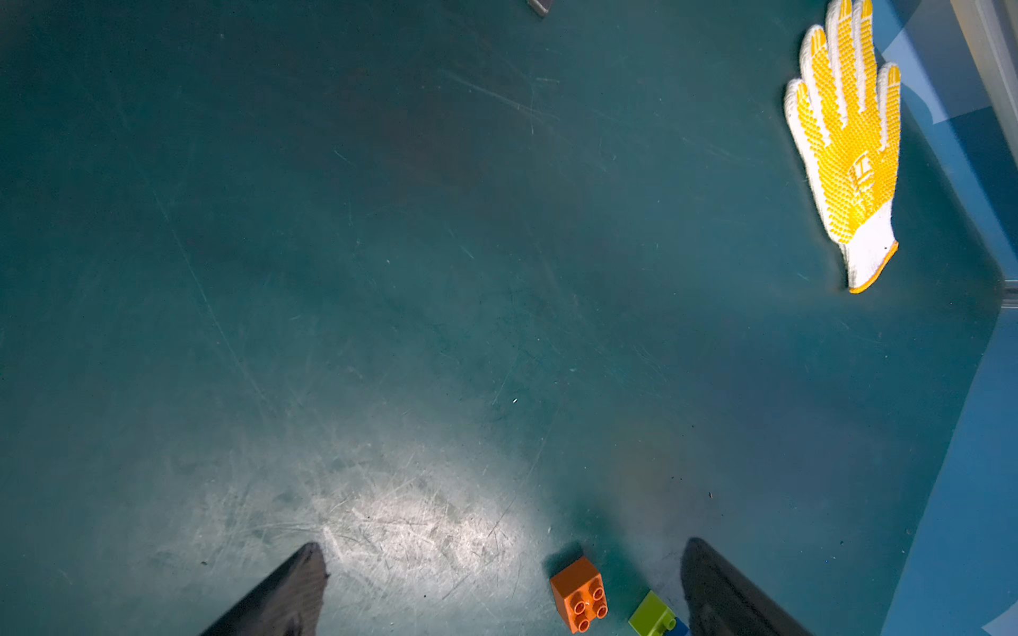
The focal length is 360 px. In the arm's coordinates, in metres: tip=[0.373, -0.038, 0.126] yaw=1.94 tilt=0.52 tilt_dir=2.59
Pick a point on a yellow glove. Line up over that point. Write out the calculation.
Yellow glove: pixel (843, 111)
Going straight down, the gripper lands at: (417, 400)
Offset right in the picture ≈ 0.344 m
Offset up in the picture ≈ 0.185 m
Picture right, in the arm's axes = (cos(yaw), sin(yaw)) = (cos(1.94), sin(1.94)) = (-0.361, 0.933)
Picture up, in the arm's axes = (-sin(yaw), cos(yaw)) = (-0.933, -0.361)
Move = offset right × picture right + offset up × picture up = 0.344 × (-0.361, 0.933) + 0.185 × (-0.933, -0.361) = (-0.297, 0.254) m
Target = tip + move = (0.373, -0.038) + (-0.297, 0.254) = (0.076, 0.216) m
Length of the move = √((-0.297)² + 0.254²) = 0.391 m
Lined up to begin with (within 0.02 m)? 0.391 ≥ 0.02, so no
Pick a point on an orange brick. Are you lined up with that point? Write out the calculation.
Orange brick: pixel (578, 586)
Going straight down, the gripper lands at: (417, 400)
Offset right in the picture ≈ 0.100 m
Offset up in the picture ≈ -0.133 m
Picture right, in the arm's axes = (cos(yaw), sin(yaw)) = (cos(1.94), sin(1.94)) = (-0.361, 0.933)
Picture up, in the arm's axes = (-sin(yaw), cos(yaw)) = (-0.933, -0.361)
Move = offset right × picture right + offset up × picture up = 0.100 × (-0.361, 0.933) + (-0.133) × (-0.933, -0.361) = (0.088, 0.141) m
Target = tip + move = (0.373, -0.038) + (0.088, 0.141) = (0.461, 0.103) m
Length of the move = √(0.088² + 0.141²) = 0.166 m
Lined up (within 0.02 m)? 0.166 ≥ 0.02, so no
